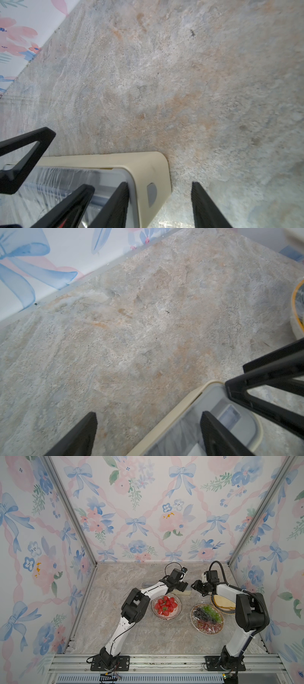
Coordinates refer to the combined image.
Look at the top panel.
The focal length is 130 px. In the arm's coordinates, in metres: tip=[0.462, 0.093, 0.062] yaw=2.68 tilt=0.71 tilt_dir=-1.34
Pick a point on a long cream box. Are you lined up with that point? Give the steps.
Long cream box: at (146, 162)
Spot straight below the gripper: (186, 168)
Offset right in the image ~ -0.025 m
Offset up in the image ~ 0.011 m
Image right, in the arm's axes = (cos(yaw), sin(yaw)) = (cos(2.68), sin(2.68)) = (-0.895, 0.445)
Image up, in the arm's axes = (-sin(yaw), cos(yaw)) = (-0.445, -0.895)
Move = offset right * image right + offset up * image up = -0.025 * (-0.895, 0.445) + 0.011 * (-0.445, -0.895) = (0.017, -0.021) m
Target = tip + move = (0.462, 0.093) + (0.017, -0.021) = (0.479, 0.072) m
Distance to move = sqrt(0.017**2 + (-0.021)**2) = 0.027 m
Lined up (within 0.02 m)? 0.027 >= 0.02, so no
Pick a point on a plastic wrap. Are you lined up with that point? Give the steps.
Plastic wrap: at (55, 179)
Spot straight below the gripper: (186, 168)
Offset right in the image ~ -0.135 m
Offset up in the image ~ -0.017 m
Image right, in the arm's axes = (cos(yaw), sin(yaw)) = (cos(2.68), sin(2.68)) = (-0.895, 0.445)
Image up, in the arm's axes = (-sin(yaw), cos(yaw)) = (-0.445, -0.895)
Move = offset right * image right + offset up * image up = -0.135 * (-0.895, 0.445) + (-0.017) * (-0.445, -0.895) = (0.128, -0.045) m
Target = tip + move = (0.462, 0.093) + (0.128, -0.045) = (0.590, 0.048) m
Distance to move = sqrt(0.128**2 + (-0.045)**2) = 0.136 m
Lined up (within 0.02 m)? 0.136 >= 0.02, so no
